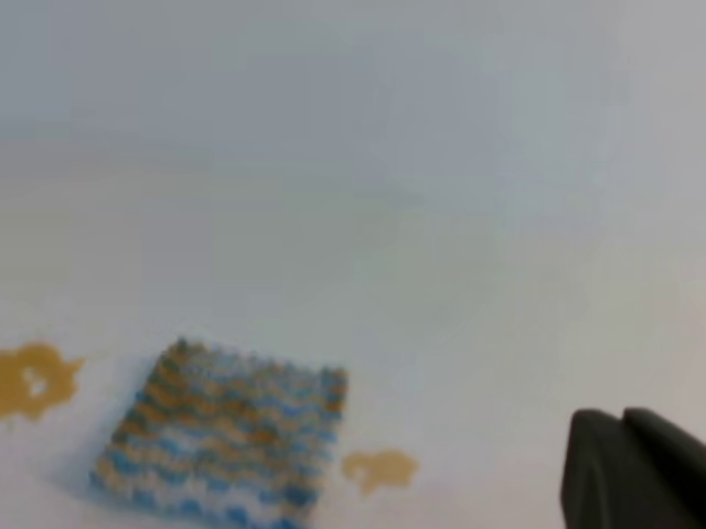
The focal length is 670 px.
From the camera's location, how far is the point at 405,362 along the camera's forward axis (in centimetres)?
41.4

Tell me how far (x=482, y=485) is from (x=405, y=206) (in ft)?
0.911

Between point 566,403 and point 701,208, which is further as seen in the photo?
point 701,208

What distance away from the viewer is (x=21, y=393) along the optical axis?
0.344 metres

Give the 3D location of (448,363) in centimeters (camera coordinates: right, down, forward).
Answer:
(6.7, 4.9, 41.8)

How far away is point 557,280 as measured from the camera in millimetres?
507

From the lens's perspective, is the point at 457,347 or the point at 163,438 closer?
the point at 163,438

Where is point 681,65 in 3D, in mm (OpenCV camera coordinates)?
(256, -165, 509)

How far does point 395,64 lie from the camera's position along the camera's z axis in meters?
0.526

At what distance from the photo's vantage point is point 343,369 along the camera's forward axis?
1.313ft

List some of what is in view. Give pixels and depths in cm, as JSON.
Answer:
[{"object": "larger stain", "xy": [33, 378], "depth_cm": 35.5}, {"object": "rag", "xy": [226, 435], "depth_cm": 33.7}, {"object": "small blot", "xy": [377, 468], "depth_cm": 34.2}]

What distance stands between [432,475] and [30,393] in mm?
210

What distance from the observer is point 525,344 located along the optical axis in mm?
442

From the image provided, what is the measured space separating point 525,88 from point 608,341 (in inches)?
8.16

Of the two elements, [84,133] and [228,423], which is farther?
[84,133]

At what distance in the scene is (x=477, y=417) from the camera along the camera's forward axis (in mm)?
384

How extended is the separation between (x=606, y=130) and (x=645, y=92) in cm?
3.9

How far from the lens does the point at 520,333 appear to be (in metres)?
0.450
